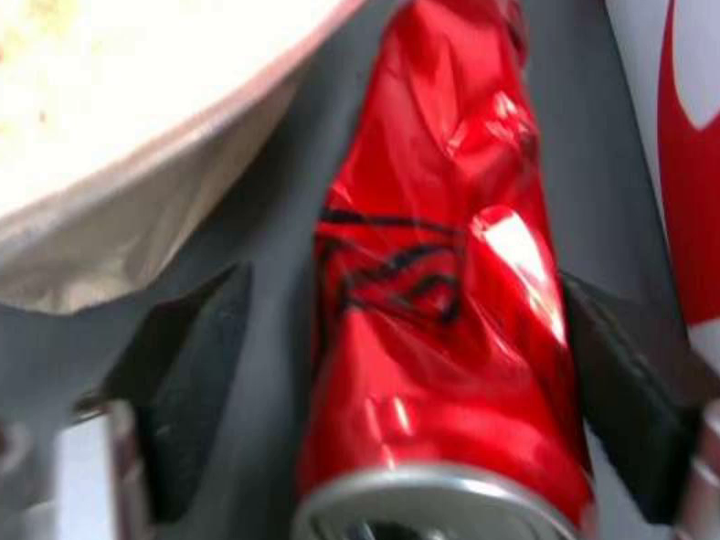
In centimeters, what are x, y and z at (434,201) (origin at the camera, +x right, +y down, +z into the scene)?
(1.8, -1.2, 10.6)

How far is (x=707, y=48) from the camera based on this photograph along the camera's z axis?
134 mm

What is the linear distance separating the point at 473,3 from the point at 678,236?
0.09m

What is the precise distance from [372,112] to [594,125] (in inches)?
5.01

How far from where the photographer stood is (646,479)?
0.294ft

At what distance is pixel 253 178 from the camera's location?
174mm

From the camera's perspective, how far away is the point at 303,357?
13.5 centimetres

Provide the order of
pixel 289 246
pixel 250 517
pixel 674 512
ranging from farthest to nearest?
pixel 289 246 → pixel 250 517 → pixel 674 512

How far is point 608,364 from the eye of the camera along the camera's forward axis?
0.10 m

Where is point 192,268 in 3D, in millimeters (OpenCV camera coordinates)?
(-57, -1, 150)

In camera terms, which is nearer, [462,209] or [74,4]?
[462,209]

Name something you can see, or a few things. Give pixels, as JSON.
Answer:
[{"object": "crushed red can", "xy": [440, 306]}]

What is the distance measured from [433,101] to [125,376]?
8.9 cm

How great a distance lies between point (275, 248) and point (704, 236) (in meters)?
0.13

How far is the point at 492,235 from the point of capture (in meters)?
0.10

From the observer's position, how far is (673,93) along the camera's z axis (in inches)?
5.84

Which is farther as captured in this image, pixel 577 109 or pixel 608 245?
pixel 577 109

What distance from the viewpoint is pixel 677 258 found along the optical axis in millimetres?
140
